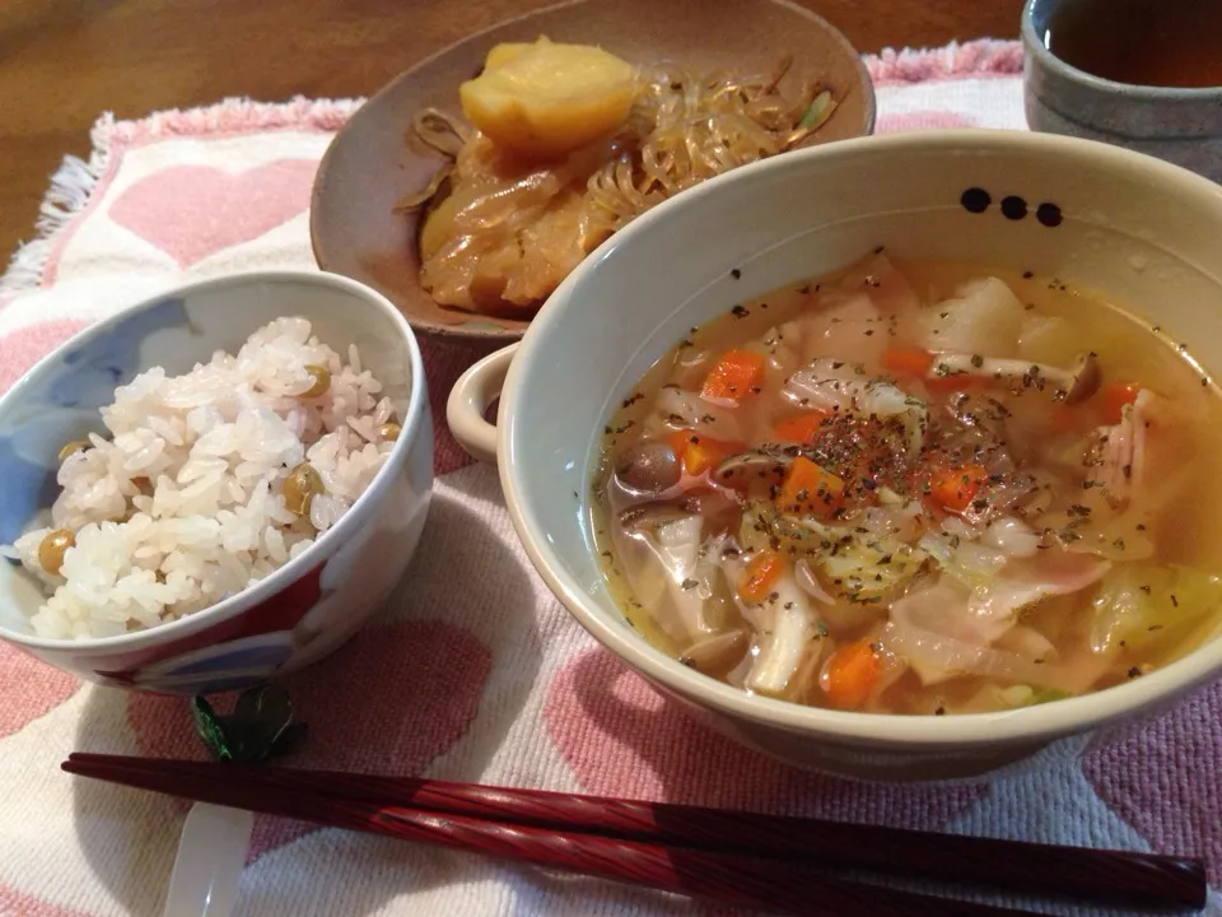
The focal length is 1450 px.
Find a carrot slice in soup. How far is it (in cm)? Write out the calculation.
Location: (700, 451)
Opposite edges: (671, 447), (741, 451)
Size in the image = √((741 - 671)² + (451 - 447)²) = 70 px
True size ≈ 1.6 cm
Distance = focal length × true size / size in the image = 1450 × 1.6 / 70 = 33.1 cm
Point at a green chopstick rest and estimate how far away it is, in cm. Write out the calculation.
Location: (250, 726)
Opposite edges: (195, 727), (304, 725)
Size in the image = √((304 - 195)² + (727 - 725)²) = 109 px
True size ≈ 2.5 cm
Distance = focal length × true size / size in the image = 1450 × 2.5 / 109 = 33.3 cm
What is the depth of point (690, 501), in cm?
33.2
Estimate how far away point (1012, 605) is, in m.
0.297
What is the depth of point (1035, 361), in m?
0.341
